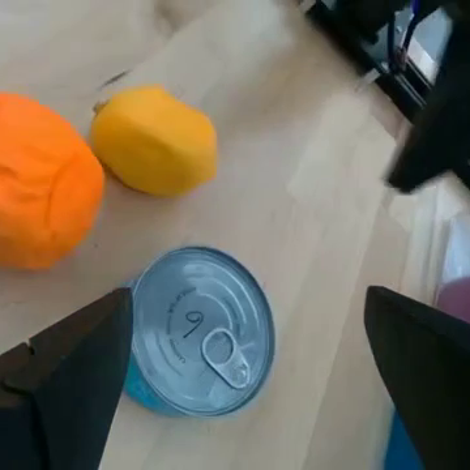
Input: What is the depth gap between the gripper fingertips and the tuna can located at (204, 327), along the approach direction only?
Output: 86 mm
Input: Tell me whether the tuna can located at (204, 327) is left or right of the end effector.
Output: left
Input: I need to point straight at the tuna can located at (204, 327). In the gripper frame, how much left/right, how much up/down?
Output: 16 mm to the left, then 64 mm down
